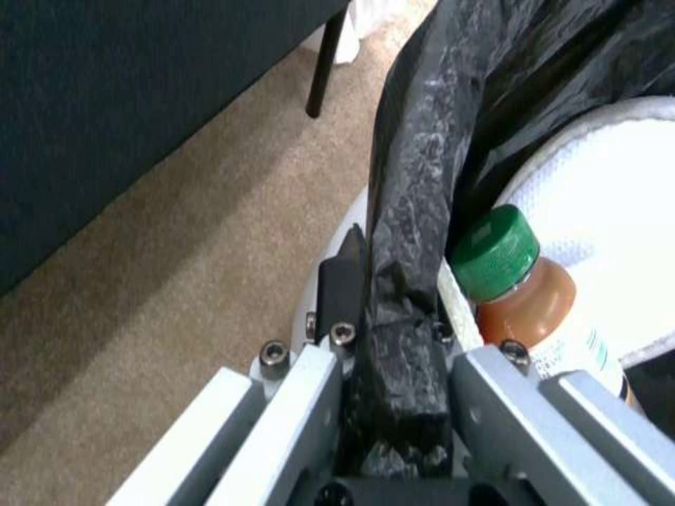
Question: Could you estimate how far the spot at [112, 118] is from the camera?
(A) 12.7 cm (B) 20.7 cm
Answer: (B)

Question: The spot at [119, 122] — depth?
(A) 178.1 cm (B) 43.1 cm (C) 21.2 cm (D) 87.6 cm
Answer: (C)

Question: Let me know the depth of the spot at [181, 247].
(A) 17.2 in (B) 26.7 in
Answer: (A)

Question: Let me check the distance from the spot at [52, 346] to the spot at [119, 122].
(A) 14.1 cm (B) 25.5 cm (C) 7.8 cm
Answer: (B)

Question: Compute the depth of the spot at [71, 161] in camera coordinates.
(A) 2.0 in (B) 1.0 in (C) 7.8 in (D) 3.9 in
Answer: (C)

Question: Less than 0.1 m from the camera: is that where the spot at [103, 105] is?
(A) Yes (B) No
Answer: (B)

